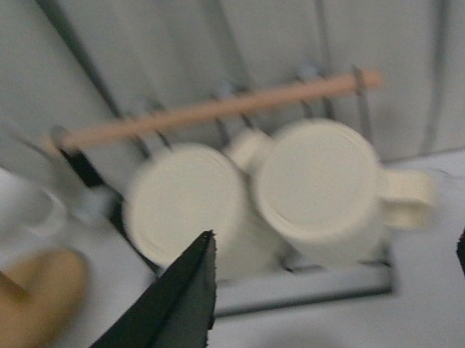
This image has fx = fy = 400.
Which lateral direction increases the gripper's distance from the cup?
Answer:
left
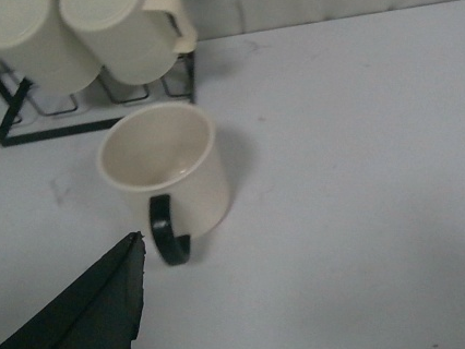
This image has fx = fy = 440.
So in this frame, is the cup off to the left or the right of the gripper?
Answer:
left
